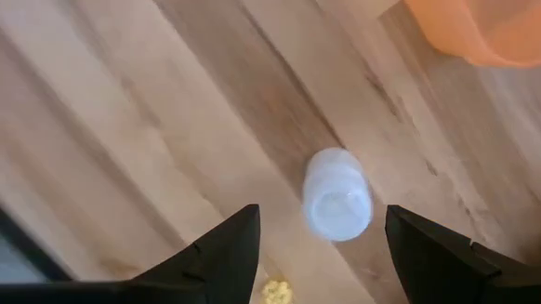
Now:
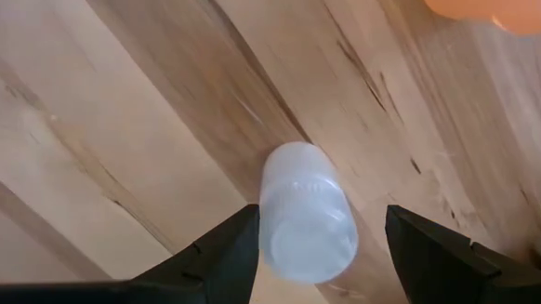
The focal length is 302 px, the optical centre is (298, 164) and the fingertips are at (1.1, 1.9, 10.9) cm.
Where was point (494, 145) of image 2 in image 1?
[500, 152]
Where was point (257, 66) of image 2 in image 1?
[303, 92]
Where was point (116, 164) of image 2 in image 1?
[205, 166]
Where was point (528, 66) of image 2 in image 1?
[524, 90]
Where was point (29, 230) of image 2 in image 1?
[144, 214]
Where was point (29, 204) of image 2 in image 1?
[146, 195]
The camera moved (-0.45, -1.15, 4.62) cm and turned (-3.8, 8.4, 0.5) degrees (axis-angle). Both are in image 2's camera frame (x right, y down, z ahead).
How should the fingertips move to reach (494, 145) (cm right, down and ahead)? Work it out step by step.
Same point in image 1: (500, 152)
Lens distortion: small
With the camera's turn undone = (500, 152) rotated by (3.8, -8.4, -0.5) degrees = (442, 132)
Parallax in x = 442 - 494 = -52 px
Pixels from centre = 442 - 298 = 144 px
Depth = (focal length · move right - pixels from centre · move ahead) / parallax = (302 · (-0.45) - 144 · 4.62) / (-52) = (-135.9 - 665.28) / (-52) = -801.18 / (-52) = 15.4 cm
Right of the camera = (x - centre x) · depth / focal length = (494 - 298) · 15.4 / 302 = 10.0 cm
Down from the camera = (y - centre y) · depth / focal length = (145 - 164) · 15.4 / 302 = -1.0 cm
Offset = (right, down, depth) - fingertips = (10.0, -1.0, 15.4) - (1.1, 1.9, 10.9) = (8.9, -2.9, 4.5) cm
Would closing now pinch that exact spot? no
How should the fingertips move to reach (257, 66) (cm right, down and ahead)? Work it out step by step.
Same point in image 1: (303, 92)
Lens distortion: small
With the camera's turn undone = (303, 92) rotated by (3.8, -8.4, -0.5) degrees = (257, 70)
Parallax in y = 70 - 66 = 4 px, too small to triangulate
Depth by eye ≈ 13.1 cm
Right of the camera = (x - centre x) · depth / focal length = (257 - 298) · 13.1 / 302 = -1.8 cm
Down from the camera = (y - centre y) · depth / focal length = (66 - 164) · 13.1 / 302 = -4.3 cm
Offset = (right, down, depth) - fingertips = (-1.8, -4.3, 13.1) - (1.1, 1.9, 10.9) = (-2.9, -6.2, 2.2) cm
Would closing now pinch that exact spot? no
